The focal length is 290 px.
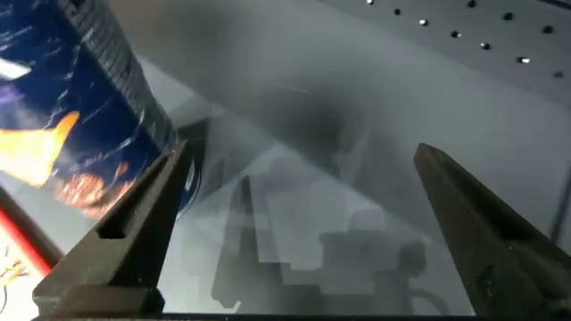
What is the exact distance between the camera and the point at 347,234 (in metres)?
0.18

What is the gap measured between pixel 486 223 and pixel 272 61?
0.686 feet

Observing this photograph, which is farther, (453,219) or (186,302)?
(186,302)

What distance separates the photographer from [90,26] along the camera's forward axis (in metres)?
0.10

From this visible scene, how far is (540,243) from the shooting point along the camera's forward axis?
73mm

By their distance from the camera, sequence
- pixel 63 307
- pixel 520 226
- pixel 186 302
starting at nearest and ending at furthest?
pixel 63 307
pixel 520 226
pixel 186 302

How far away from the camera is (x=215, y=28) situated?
0.27 m

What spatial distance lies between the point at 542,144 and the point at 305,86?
0.17 metres

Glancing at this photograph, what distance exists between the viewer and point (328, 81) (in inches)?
9.35

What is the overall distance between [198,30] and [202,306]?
232 mm

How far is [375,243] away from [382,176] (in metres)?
0.05

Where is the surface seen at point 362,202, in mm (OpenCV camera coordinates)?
(51, 28, 189)

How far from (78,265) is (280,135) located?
0.525 ft

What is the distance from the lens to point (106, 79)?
108 mm

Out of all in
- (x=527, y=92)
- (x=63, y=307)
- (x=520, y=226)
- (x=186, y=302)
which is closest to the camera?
(x=63, y=307)

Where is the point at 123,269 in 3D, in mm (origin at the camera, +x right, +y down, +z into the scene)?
(-38, 26, 69)

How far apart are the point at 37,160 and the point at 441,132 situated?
9.10 inches

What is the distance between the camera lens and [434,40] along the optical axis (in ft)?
0.79

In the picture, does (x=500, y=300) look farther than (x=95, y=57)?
No

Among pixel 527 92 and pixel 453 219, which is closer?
pixel 453 219

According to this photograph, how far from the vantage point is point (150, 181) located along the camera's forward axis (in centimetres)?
9.6

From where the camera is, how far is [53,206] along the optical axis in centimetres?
19.1

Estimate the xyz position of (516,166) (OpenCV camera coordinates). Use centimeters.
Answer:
(15.8, 0.4, 19.8)
